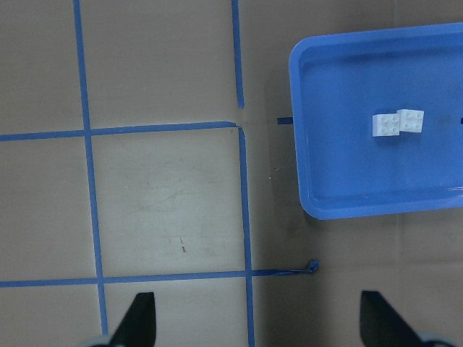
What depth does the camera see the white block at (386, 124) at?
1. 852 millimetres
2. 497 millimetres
2. 497 millimetres
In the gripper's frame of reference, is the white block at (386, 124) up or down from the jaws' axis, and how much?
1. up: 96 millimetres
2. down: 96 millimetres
1. up: 96 millimetres
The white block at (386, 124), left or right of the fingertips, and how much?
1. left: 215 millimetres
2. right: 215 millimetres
2. right: 215 millimetres
